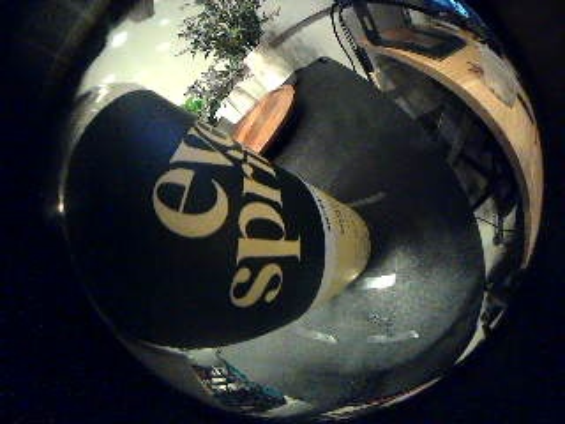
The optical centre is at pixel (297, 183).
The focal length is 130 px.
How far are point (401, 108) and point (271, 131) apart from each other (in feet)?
0.671

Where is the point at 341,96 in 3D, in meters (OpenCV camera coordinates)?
(0.075, -0.151, 0.209)

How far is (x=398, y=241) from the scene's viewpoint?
0.299 feet

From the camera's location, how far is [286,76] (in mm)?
305

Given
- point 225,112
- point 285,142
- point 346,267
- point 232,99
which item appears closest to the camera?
point 346,267

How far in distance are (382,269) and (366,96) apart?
23.0 cm

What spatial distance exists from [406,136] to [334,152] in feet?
0.300

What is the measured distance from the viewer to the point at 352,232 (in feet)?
0.272

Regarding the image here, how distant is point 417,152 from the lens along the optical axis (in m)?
0.106

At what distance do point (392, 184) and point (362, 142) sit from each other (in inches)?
2.56

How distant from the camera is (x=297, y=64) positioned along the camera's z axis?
1.409 feet

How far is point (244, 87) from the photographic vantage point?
0.435 metres

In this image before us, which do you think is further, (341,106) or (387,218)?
(341,106)

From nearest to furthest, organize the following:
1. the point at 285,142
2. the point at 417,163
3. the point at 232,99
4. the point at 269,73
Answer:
the point at 417,163
the point at 285,142
the point at 269,73
the point at 232,99

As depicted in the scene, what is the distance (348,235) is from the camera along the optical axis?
0.252 ft

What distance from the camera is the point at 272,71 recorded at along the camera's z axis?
0.932 feet

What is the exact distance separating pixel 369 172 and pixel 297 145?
5.14 inches

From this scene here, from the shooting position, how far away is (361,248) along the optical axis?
0.089 meters

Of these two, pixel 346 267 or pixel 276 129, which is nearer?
pixel 346 267

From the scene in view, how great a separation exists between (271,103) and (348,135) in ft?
0.738

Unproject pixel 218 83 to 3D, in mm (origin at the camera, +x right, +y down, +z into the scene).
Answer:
(-236, -275, 286)

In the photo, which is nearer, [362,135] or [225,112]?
[362,135]

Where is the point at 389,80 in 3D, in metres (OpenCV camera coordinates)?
(0.430, -0.479, 0.458)
